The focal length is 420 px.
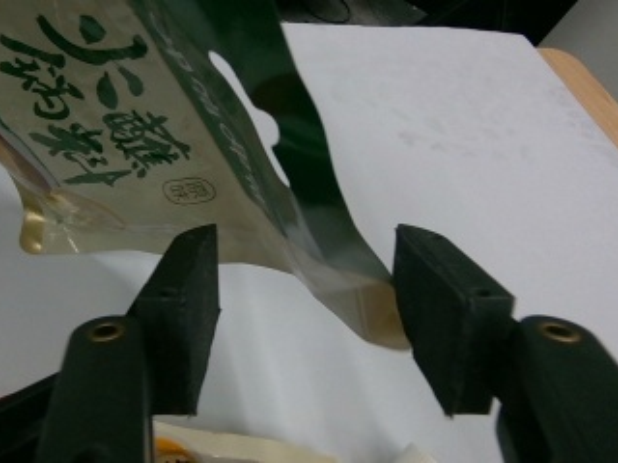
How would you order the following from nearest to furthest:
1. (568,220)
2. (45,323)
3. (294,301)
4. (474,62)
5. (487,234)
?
(45,323), (294,301), (487,234), (568,220), (474,62)

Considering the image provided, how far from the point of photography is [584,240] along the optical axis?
277 millimetres

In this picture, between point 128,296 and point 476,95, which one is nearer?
point 128,296

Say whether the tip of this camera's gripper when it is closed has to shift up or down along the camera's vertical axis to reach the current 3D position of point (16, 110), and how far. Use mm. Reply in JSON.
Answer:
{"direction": "up", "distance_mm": 42}

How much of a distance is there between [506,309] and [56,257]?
18.0 centimetres

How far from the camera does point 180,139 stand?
116 mm

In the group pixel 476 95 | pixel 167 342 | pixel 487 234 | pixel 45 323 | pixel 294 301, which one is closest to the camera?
pixel 167 342

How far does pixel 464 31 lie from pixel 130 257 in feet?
1.13

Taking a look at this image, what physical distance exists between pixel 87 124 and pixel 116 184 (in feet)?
0.08

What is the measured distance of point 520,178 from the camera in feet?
0.96

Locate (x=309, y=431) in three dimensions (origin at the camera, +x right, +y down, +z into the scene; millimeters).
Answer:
(0, 82, 172)

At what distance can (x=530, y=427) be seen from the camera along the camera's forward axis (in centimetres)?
6.4

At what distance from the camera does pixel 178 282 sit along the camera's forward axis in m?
0.07

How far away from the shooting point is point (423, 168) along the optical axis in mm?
273

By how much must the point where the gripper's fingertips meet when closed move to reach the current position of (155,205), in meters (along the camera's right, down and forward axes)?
(-0.051, -0.015, 0.026)

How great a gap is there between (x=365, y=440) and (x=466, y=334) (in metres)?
0.12

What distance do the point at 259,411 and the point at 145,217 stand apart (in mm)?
91

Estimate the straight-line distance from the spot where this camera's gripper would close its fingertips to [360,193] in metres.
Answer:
0.14

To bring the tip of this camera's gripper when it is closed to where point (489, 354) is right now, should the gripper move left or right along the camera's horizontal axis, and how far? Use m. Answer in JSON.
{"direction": "right", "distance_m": 0.032}

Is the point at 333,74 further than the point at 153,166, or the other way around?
the point at 333,74

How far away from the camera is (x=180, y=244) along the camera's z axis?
3.59 inches

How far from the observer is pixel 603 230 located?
287 mm

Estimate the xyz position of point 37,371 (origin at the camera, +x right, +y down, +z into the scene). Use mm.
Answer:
(-106, 55, 154)

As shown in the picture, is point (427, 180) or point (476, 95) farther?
point (476, 95)

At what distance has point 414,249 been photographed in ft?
0.29

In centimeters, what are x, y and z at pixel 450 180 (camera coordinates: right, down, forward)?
(8.9, -3.2, 27.4)

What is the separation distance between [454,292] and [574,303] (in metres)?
0.21
